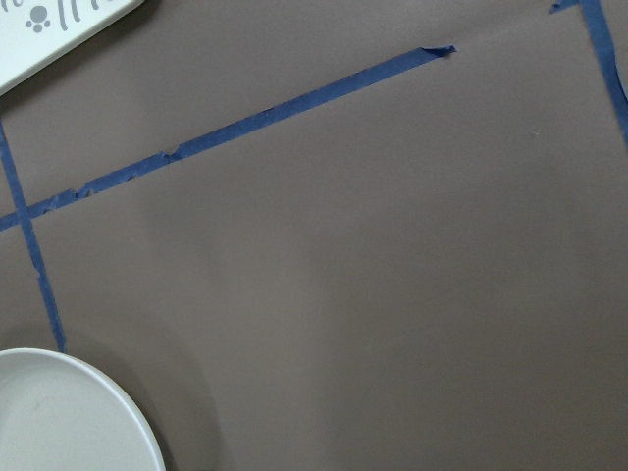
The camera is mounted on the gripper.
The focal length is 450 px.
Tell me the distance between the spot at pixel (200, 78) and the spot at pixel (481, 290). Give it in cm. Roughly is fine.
Best guess: 23 cm.
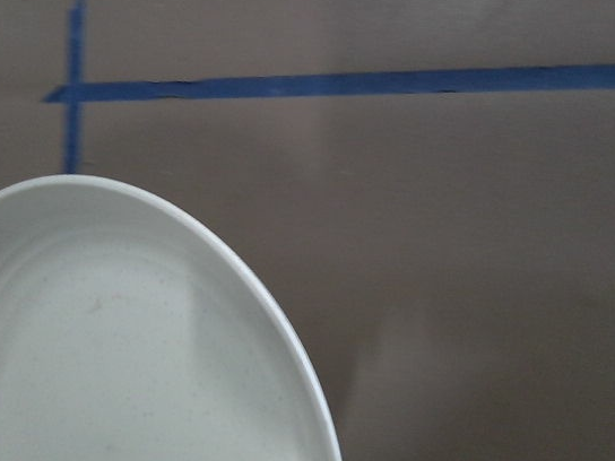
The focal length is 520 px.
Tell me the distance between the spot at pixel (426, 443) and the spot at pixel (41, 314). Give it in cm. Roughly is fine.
Best guess: 17 cm.
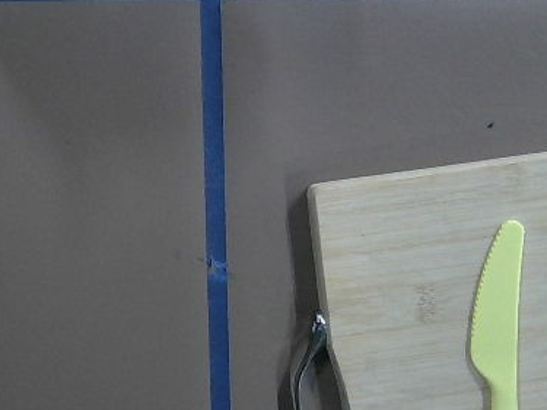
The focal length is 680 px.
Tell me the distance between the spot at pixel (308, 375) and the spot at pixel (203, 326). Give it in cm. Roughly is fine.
Best guess: 6 cm.
